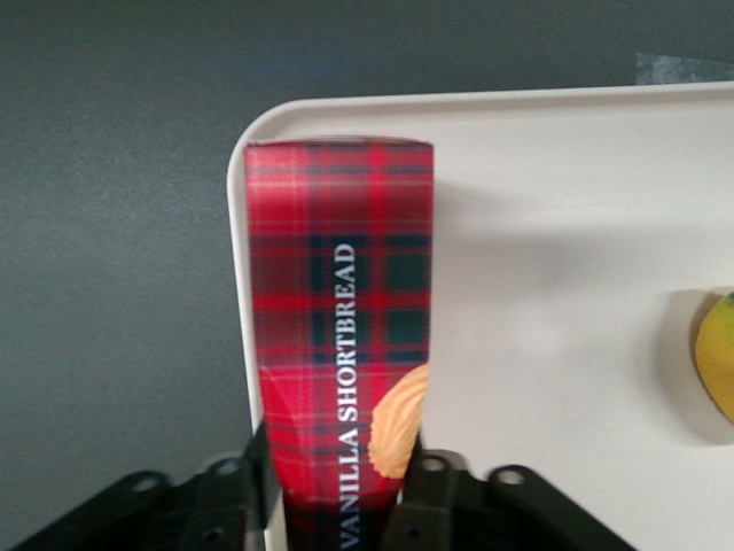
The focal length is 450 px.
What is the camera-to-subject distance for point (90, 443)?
0.206m

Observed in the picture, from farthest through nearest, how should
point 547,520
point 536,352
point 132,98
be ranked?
point 536,352
point 132,98
point 547,520

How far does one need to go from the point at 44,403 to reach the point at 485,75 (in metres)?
0.248

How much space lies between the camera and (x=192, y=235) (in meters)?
0.196

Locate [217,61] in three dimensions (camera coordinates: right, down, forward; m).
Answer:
(-0.065, -0.093, 0.188)

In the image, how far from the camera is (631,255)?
0.208m

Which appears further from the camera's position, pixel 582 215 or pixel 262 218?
pixel 582 215

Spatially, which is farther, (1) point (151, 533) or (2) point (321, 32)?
(2) point (321, 32)

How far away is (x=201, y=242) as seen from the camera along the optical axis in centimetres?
19.7

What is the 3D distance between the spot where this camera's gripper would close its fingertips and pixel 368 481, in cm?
5.4

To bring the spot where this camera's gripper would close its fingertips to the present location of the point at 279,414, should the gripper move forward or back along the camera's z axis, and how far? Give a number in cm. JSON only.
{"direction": "back", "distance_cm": 5.9}

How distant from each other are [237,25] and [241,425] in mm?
177

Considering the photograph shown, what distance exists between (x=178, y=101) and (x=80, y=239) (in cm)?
7.4

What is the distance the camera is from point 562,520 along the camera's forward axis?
0.092m

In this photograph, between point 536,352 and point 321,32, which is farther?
point 536,352

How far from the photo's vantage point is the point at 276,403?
103mm

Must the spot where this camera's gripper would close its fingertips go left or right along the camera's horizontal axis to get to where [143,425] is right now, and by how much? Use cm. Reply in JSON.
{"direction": "left", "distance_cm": 9.4}

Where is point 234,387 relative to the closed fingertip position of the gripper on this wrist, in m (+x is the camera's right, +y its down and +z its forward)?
(-0.051, -0.003, 0.043)

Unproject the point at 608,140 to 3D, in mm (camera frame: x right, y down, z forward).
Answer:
(108, -64, 201)

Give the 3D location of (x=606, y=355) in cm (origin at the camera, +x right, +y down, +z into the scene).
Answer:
(11.4, 3.6, 21.4)

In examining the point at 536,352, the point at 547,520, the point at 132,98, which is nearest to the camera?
the point at 547,520

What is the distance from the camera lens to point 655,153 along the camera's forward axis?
20.3 centimetres

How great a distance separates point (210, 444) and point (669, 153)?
25.3cm

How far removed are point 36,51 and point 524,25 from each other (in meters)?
0.206

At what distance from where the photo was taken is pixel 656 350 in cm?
21.5

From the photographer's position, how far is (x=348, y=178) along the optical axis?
9.6 cm
